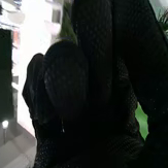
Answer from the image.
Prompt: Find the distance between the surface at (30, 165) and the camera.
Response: 277.1 cm

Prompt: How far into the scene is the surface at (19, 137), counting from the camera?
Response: 323.7 cm

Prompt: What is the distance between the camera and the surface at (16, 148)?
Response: 299.0 cm

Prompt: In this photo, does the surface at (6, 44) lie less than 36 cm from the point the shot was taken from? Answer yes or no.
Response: no

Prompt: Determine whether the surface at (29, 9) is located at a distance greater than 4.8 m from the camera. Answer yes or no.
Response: no

